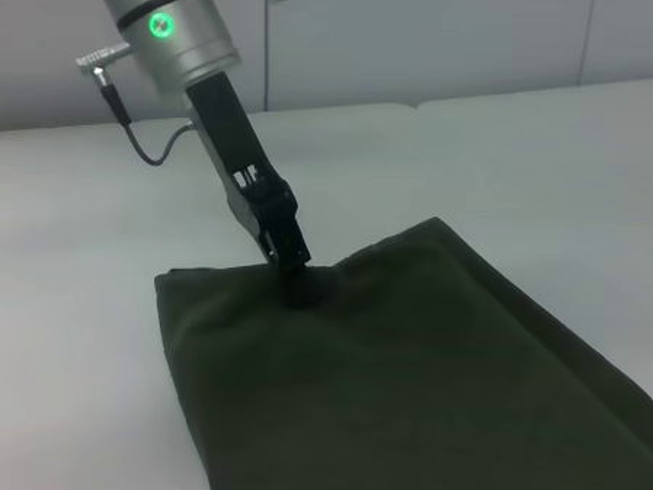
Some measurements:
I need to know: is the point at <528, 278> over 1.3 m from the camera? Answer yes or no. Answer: no
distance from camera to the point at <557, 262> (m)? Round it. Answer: around 0.63 m
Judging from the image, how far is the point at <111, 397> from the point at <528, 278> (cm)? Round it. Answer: around 29 cm
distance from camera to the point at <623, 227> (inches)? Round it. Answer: around 27 in
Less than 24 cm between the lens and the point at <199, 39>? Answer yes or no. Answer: no
